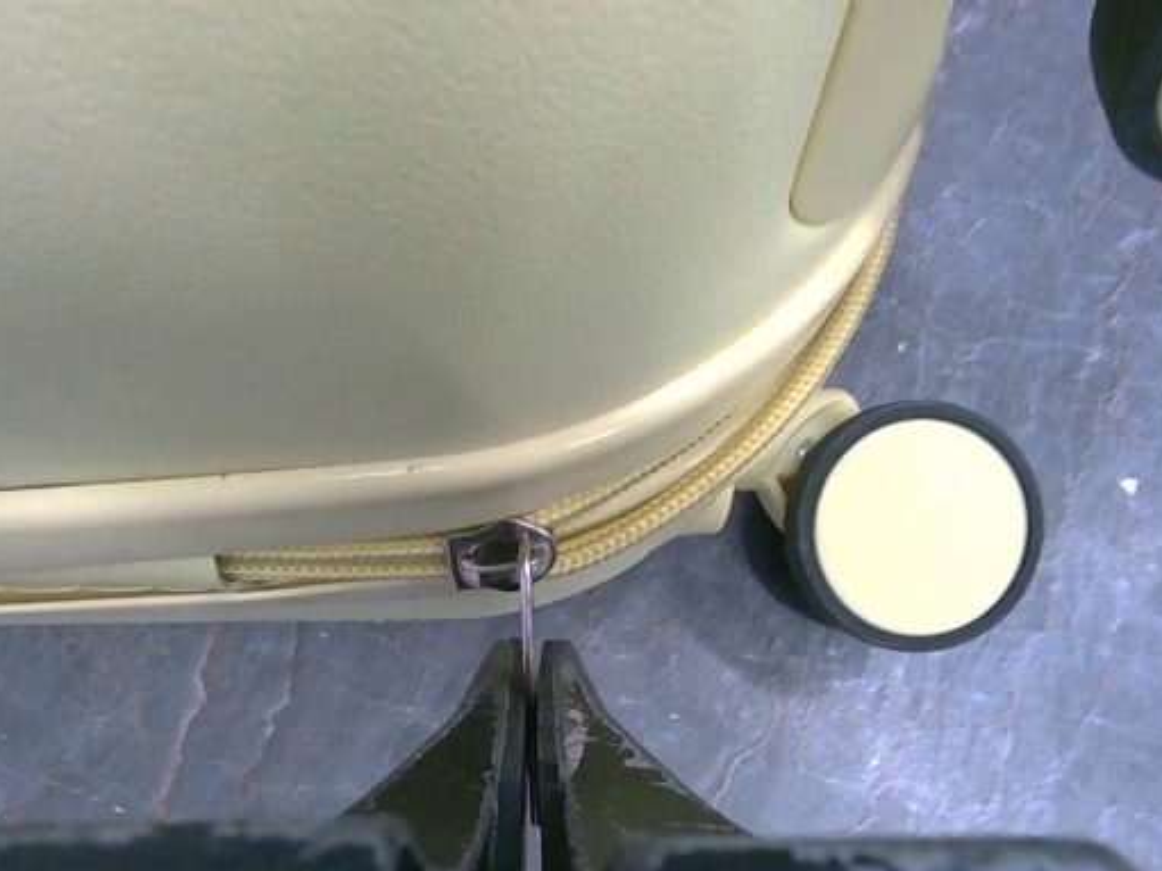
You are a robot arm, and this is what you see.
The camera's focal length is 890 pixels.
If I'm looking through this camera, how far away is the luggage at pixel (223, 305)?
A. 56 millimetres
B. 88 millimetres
B. 88 millimetres
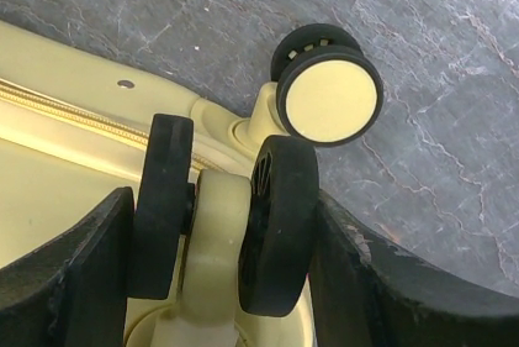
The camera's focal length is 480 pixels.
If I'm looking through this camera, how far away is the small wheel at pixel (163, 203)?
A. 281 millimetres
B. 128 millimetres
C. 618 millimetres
B. 128 millimetres
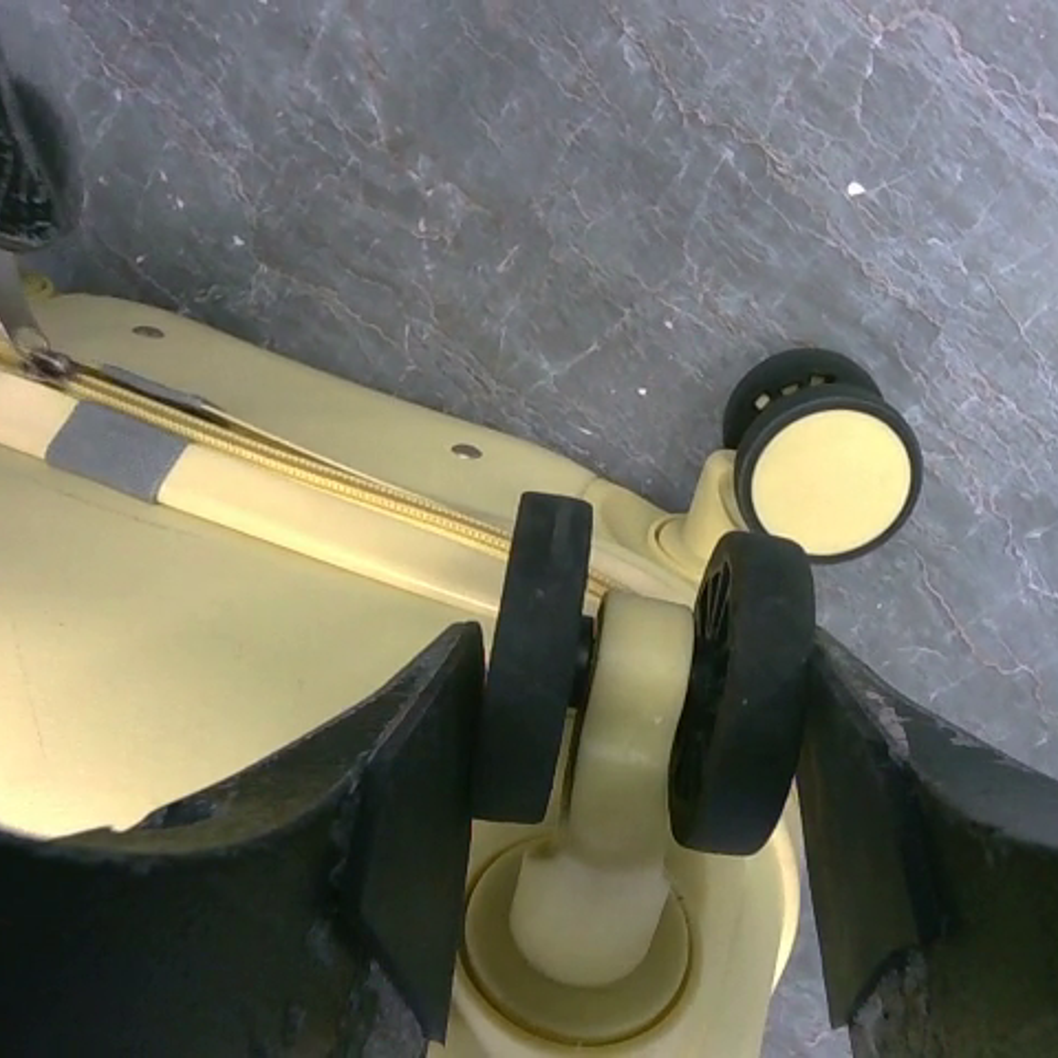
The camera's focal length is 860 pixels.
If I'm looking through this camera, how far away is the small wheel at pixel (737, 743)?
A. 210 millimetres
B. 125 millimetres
B. 125 millimetres
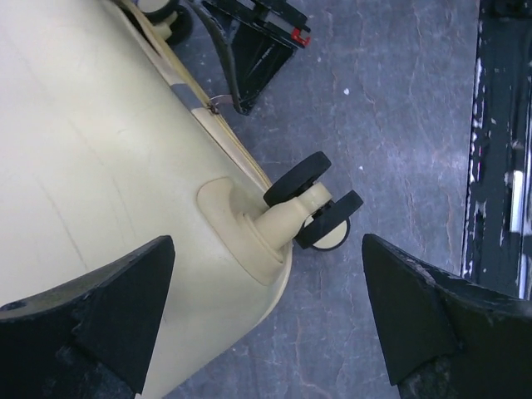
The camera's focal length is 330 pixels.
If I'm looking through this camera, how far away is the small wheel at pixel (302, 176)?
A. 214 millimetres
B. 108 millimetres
A. 214 millimetres
